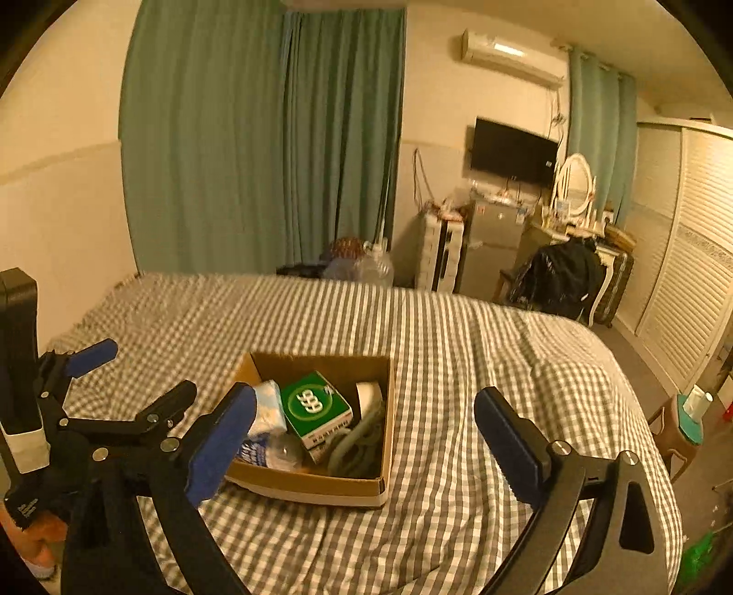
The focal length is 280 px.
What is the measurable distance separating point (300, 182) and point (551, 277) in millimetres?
1980

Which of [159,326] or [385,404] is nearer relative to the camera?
[385,404]

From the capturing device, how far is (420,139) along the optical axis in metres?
1.89

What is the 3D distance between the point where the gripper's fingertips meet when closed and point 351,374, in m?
0.28

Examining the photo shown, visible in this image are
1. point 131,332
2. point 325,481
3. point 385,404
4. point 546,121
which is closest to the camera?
point 325,481

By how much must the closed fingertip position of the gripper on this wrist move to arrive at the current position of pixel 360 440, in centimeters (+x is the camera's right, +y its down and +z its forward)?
(-0.8, 12.8, 19.5)

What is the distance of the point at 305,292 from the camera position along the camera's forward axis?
698 mm

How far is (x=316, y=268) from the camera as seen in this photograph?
2397mm

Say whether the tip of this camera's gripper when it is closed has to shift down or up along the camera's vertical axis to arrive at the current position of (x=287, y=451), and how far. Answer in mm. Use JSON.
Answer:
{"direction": "down", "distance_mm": 144}

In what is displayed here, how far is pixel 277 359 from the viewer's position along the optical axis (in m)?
0.40

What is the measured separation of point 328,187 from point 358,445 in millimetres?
2242

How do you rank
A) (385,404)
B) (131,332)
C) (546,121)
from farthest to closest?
(546,121)
(131,332)
(385,404)

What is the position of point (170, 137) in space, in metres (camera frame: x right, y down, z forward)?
(-0.818, -0.715, 0.806)

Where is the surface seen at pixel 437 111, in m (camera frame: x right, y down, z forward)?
(0.551, -1.516, 1.741)

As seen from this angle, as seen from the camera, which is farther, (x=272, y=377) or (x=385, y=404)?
(x=272, y=377)

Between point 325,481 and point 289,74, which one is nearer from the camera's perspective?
point 325,481

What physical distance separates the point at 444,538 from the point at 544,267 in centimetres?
129.1

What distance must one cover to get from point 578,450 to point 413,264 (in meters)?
2.17

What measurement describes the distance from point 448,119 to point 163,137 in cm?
191.9

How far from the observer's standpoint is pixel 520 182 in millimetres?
1862

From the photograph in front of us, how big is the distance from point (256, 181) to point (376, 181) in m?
0.96

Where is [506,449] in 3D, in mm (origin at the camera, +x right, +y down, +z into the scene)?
(54, 55, 90)

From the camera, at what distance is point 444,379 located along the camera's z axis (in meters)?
0.47

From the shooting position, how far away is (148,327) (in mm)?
558

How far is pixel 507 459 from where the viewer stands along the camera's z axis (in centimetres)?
8.8

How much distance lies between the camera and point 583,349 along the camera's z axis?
0.51 m

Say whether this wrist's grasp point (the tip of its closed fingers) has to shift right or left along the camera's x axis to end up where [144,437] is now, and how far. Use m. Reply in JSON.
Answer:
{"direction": "left", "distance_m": 0.111}
